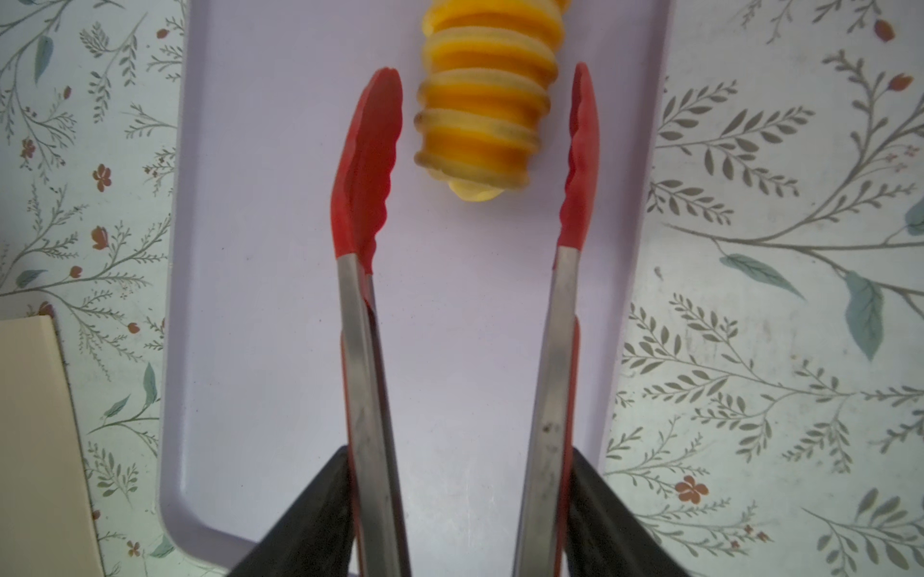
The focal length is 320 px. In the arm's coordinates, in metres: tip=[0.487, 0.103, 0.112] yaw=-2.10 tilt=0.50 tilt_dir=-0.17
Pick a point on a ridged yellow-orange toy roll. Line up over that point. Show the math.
Ridged yellow-orange toy roll: pixel (484, 109)
Going straight down, the gripper lands at: (486, 375)
Offset right in the image ≈ 0.006 m
Offset up in the image ≈ 0.113 m
Image right, in the arm's axes = (cos(yaw), sin(yaw)) = (cos(-2.10), sin(-2.10)) = (-0.505, -0.863)
Image up, in the arm's axes = (-sin(yaw), cos(yaw)) = (0.863, -0.505)
Move = offset right · image right + offset up · image up = 0.006 · (-0.505, -0.863) + 0.113 · (0.863, -0.505) = (0.094, -0.062) m
New position = tip + move = (0.487, 0.103) + (0.094, -0.062) = (0.581, 0.041) m
Length of the move = √(0.094² + (-0.062)²) = 0.113 m
Lined up to begin with (within 0.02 m)? 0.113 ≥ 0.02, so no
